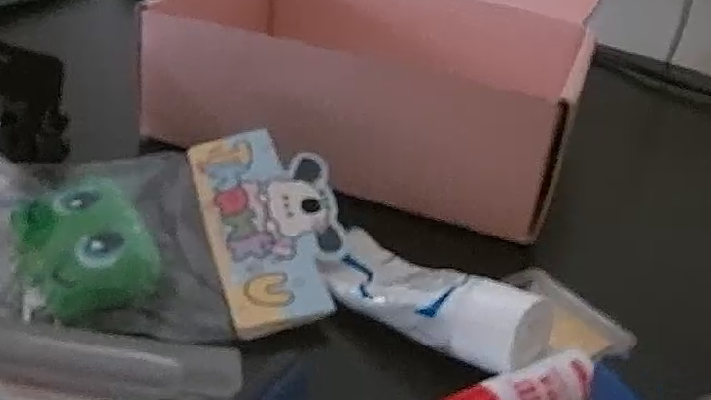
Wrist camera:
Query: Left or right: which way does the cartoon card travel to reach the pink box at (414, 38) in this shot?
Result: right
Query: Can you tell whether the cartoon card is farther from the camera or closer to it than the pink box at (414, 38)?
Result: closer
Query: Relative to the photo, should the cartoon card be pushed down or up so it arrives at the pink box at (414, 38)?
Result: up
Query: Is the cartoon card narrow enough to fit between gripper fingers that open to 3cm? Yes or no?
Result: no
